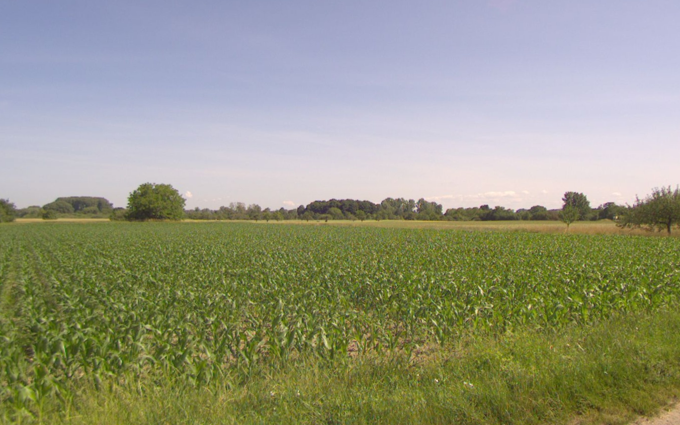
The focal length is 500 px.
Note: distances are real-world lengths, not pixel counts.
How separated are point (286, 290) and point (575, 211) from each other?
63552mm

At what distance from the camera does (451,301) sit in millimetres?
10267

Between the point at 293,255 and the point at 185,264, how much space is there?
5.40 metres

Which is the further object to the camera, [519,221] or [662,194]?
[519,221]

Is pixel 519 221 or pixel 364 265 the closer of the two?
pixel 364 265

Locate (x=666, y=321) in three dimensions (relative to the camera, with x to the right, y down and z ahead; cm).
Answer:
(395, 127, 620)

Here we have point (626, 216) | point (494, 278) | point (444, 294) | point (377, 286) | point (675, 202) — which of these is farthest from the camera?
point (626, 216)

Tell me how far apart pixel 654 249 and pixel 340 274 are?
21380 mm

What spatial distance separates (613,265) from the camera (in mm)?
17010

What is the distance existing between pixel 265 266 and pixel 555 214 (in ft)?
199

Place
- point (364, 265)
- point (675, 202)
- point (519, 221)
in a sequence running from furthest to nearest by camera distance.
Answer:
1. point (519, 221)
2. point (675, 202)
3. point (364, 265)

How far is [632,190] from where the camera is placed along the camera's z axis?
56879 mm

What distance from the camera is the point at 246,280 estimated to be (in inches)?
554

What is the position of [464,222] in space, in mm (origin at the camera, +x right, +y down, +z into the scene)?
(18845, 1477, 76005)

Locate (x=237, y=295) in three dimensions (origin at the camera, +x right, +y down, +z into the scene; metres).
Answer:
(-2.58, 1.98, 12.26)

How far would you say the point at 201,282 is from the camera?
1269 cm

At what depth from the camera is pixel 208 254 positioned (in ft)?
76.5

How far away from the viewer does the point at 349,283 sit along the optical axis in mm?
11830

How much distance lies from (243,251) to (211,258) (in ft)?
15.4

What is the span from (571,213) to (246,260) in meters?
58.9

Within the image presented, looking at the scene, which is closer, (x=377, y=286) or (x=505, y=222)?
(x=377, y=286)

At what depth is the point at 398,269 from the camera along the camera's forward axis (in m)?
17.2

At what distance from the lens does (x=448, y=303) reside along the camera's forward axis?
993 cm
